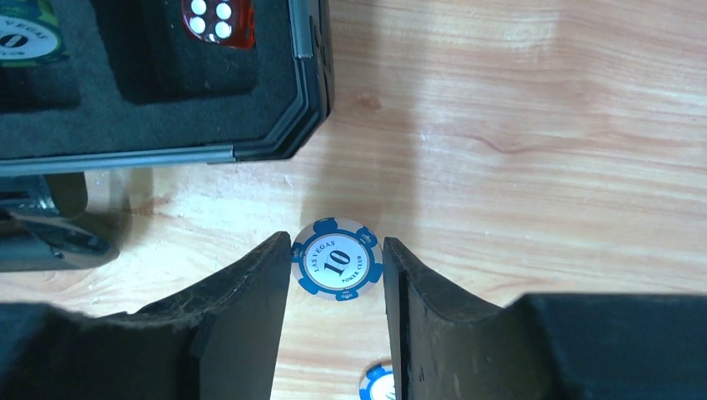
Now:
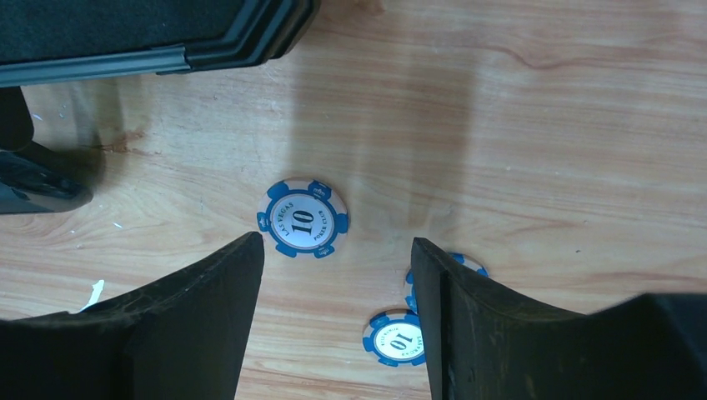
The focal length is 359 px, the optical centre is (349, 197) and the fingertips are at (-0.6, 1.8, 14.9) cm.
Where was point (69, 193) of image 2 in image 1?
[97, 251]
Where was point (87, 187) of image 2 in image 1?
[114, 245]
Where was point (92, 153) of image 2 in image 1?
[120, 215]
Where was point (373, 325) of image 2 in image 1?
[370, 376]
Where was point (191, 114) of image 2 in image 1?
[214, 184]
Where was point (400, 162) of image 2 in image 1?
[395, 227]
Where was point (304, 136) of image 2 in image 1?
[312, 204]
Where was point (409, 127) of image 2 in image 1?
[403, 198]
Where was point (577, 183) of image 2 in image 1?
[545, 246]
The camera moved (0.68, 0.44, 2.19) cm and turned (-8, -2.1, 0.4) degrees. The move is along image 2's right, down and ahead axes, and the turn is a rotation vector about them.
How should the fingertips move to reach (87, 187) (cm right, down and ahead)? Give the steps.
Same point in image 1: (114, 245)
Lens distortion: small
Without the rotation = (114, 245) rotated by (8, 2.1, -0.4) degrees = (135, 196)
Shift in x = 135 - 87 = 48 px
Pixels from centre = 135 - 349 = -214 px
Depth = (focal length × move right - pixels from centre × move ahead) / shift = (359 × 0.68 - (-214) × 2.19) / 48 = (244.12 - (-468.66)) / 48 = 712.78 / 48 = 14.8 cm
Right of the camera ≈ -11.0 cm
Down from the camera ≈ -0.5 cm
From the fingertips = (right, down, depth) - fingertips = (-11.0, -0.5, 14.8) - (-0.6, 1.8, 14.9) = (-10.4, -2.3, -0.1) cm
If I closed now, would that point be between the fingertips? no
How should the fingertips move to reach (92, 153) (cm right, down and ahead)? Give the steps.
Same point in image 1: (120, 215)
Lens distortion: small
Without the rotation = (120, 215) rotated by (8, 2.1, -0.4) degrees = (138, 166)
Shift in x = 138 - 92 = 46 px
Pixels from centre = 138 - 349 = -211 px
Depth = (focal length × move right - pixels from centre × move ahead) / shift = (359 × 0.68 - (-211) × 2.19) / 46 = (244.12 - (-462.09)) / 46 = 706.21 / 46 = 15.4 cm
Right of the camera ≈ -11.2 cm
Down from the camera ≈ -1.9 cm
From the fingertips = (right, down, depth) - fingertips = (-11.2, -1.9, 15.4) - (-0.6, 1.8, 14.9) = (-10.6, -3.7, 0.5) cm
If I closed now, would that point be between the fingertips? no
